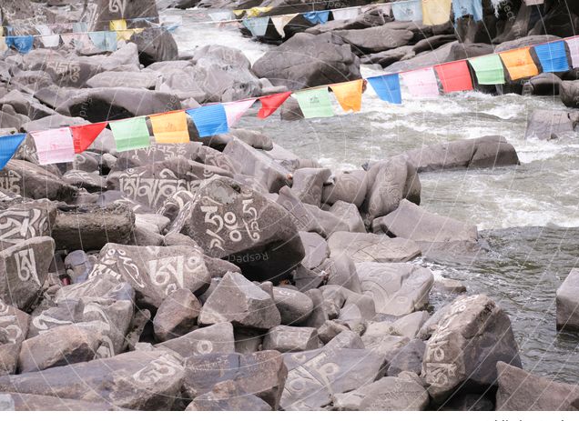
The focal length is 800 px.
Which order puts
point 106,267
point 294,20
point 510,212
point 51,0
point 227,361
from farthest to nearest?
point 51,0, point 294,20, point 510,212, point 106,267, point 227,361

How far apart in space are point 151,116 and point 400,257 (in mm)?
4281

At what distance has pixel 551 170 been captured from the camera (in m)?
16.9

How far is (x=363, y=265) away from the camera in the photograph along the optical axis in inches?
451

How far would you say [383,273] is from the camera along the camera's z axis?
36.6 feet

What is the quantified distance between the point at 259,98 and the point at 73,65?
443 inches

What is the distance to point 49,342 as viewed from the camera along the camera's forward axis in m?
7.00

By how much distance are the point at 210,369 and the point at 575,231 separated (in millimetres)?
8545

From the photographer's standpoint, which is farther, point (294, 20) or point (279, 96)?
point (294, 20)

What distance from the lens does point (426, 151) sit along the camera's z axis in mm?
16957

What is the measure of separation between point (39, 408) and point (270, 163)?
865cm

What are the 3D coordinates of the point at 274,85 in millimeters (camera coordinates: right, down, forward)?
(-451, -3748, 24055)

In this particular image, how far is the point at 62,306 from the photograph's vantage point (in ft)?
26.3

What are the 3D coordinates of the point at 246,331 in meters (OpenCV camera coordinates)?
(-0.46, 1.28, 8.52)

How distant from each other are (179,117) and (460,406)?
19.7 feet

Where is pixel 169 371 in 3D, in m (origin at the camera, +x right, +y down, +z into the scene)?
(-1.02, 1.37, 6.83)

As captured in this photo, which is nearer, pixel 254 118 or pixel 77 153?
pixel 77 153

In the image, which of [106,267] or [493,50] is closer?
[106,267]

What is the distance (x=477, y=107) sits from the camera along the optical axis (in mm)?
22644

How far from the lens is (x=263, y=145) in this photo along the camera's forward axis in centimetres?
1667

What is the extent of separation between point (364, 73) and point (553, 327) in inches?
731

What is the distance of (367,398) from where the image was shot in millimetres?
7251

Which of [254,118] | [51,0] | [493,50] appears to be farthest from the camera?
[51,0]
